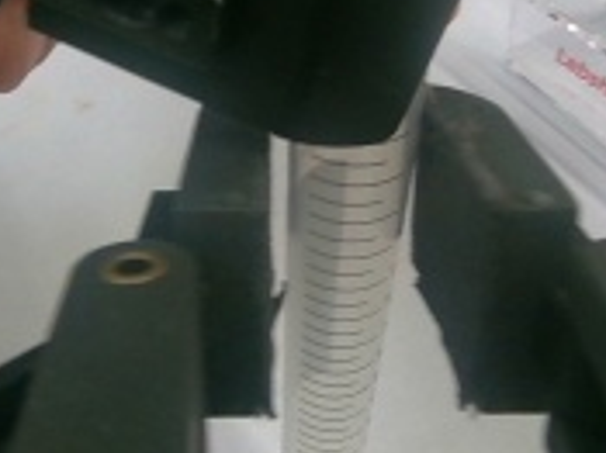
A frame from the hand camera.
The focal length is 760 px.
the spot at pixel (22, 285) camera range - 0.222 m
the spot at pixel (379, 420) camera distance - 0.191 m
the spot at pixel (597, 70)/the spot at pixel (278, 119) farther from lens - the spot at pixel (597, 70)
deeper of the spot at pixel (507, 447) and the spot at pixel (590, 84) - the spot at pixel (590, 84)
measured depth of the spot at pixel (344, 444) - 0.121 m
